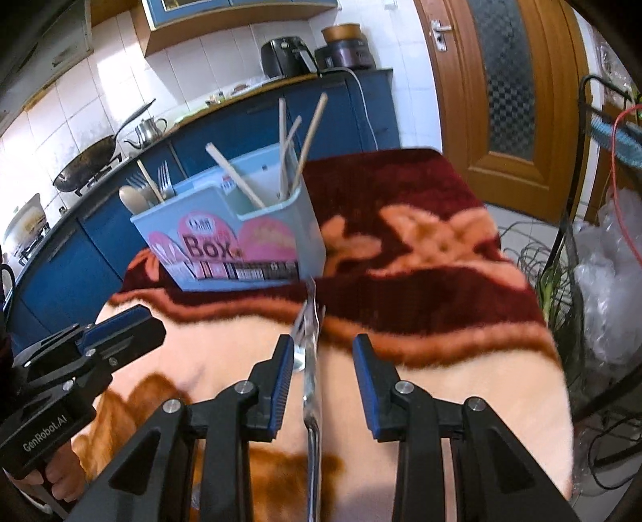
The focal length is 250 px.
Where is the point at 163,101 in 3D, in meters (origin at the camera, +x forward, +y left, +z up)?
(0.777, 0.779, 0.870)

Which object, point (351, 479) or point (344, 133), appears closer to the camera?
point (351, 479)

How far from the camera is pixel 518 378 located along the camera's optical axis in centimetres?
10.8

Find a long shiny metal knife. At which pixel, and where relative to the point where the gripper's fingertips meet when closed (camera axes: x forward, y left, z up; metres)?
(311, 398), offset (0.007, 0.007, -0.035)

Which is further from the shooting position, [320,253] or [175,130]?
[175,130]

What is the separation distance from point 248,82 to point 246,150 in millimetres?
706

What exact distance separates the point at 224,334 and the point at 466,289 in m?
0.203

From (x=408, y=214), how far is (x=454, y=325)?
0.143 meters

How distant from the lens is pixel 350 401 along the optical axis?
137mm

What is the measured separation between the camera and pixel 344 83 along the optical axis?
0.891 meters

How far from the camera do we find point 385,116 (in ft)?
3.811

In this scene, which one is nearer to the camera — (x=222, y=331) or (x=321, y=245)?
(x=222, y=331)

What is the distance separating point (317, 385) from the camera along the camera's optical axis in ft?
0.480

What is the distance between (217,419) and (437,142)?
1572 millimetres

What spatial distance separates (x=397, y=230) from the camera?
241 mm

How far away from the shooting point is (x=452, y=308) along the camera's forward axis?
159 mm

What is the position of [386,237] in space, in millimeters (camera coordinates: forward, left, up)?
(243, -66, 42)

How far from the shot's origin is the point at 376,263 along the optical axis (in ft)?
0.778
